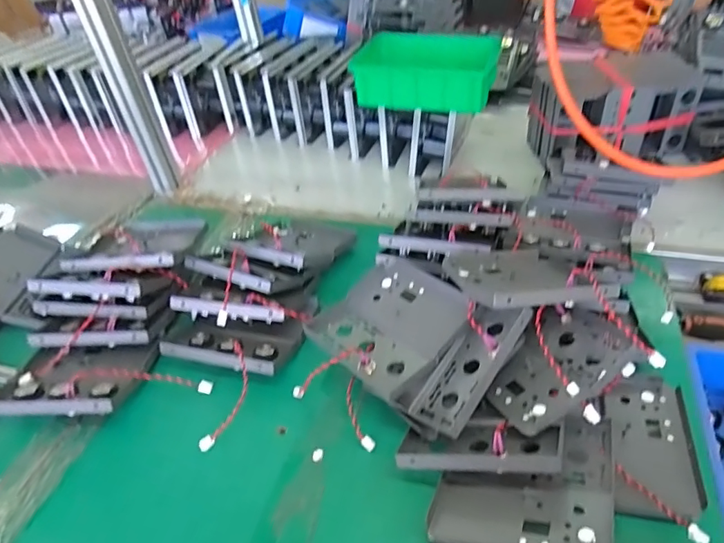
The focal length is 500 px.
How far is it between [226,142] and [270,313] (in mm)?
700

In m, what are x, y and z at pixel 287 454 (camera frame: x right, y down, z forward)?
(-0.079, 0.199, 0.552)

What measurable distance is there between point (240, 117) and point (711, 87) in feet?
3.262

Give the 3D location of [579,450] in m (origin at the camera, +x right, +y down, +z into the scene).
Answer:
(0.213, 0.176, 0.471)

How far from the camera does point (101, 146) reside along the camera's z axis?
130.8 centimetres

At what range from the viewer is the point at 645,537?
429 millimetres

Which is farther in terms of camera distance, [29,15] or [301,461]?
[29,15]

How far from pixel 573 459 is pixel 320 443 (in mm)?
263

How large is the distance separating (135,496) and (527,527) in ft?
1.281

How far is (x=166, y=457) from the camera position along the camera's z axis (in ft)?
1.842

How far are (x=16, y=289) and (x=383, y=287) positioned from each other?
0.533 meters

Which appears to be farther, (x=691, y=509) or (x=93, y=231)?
(x=93, y=231)

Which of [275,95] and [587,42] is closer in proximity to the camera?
[275,95]

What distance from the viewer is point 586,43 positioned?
1.378m

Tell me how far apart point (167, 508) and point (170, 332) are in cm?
24.6

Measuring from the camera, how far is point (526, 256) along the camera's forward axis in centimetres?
65.5

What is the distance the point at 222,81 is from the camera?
111.9cm

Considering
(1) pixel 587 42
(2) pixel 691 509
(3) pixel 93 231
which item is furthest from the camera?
(1) pixel 587 42

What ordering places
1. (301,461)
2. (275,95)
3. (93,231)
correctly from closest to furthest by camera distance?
1. (301,461)
2. (93,231)
3. (275,95)

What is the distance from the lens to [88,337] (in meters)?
0.669

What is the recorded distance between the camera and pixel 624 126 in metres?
0.889

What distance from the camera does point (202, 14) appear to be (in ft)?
5.889

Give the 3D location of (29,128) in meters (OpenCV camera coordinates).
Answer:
(-0.862, -0.374, 1.388)
